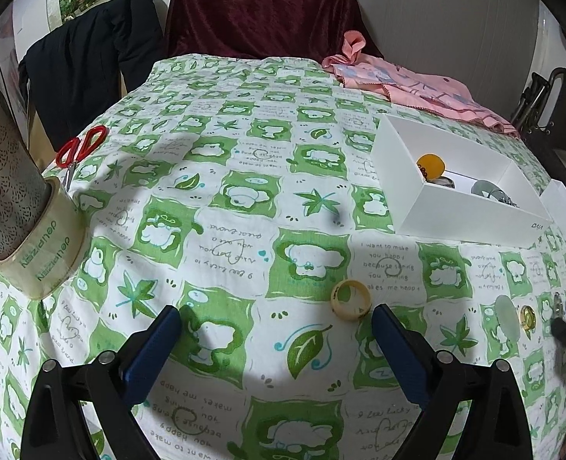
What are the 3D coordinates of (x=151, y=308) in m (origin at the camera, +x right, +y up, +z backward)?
(-0.069, -0.041, -0.107)

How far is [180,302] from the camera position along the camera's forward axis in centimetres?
11.2

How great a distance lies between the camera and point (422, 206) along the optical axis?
0.414 feet

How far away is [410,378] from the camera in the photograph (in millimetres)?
66

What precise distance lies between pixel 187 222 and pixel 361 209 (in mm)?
117

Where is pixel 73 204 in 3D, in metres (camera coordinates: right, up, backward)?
(-0.165, 0.023, -0.133)

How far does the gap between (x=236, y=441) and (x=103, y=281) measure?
0.385ft

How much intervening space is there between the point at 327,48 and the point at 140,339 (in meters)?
0.583

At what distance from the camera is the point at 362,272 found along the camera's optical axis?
129 millimetres

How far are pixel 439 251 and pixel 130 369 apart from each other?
184 millimetres

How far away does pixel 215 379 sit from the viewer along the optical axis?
90 mm

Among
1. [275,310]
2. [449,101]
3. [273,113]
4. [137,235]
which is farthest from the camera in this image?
[449,101]

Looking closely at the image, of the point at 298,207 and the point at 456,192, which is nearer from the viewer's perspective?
the point at 456,192

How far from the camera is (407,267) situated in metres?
0.133

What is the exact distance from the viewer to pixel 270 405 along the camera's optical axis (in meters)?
0.085

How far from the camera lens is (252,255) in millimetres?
133

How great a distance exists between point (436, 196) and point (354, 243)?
5.9 centimetres

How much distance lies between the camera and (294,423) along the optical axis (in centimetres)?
7.9

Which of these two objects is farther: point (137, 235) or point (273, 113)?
point (273, 113)

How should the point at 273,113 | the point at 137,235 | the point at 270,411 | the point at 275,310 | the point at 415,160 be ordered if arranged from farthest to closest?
1. the point at 273,113
2. the point at 415,160
3. the point at 137,235
4. the point at 275,310
5. the point at 270,411

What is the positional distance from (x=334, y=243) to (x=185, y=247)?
0.088 meters

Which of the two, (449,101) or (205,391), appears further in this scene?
(449,101)

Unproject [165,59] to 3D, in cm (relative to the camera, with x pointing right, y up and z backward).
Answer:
(-28.9, 43.4, -43.0)
